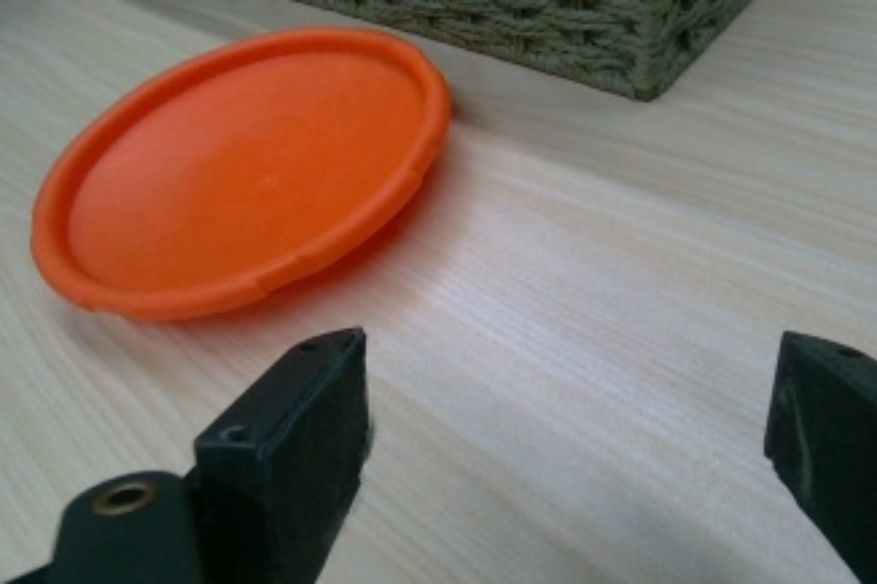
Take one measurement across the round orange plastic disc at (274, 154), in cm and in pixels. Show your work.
Actual size ≈ 14.4 cm
Edges: (38, 267), (439, 76)
Size in the image = √((439 − 38)² + (267 − 76)²) = 444 px
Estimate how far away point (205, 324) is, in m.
0.19
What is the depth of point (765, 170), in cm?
18.8
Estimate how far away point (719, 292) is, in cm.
16.4
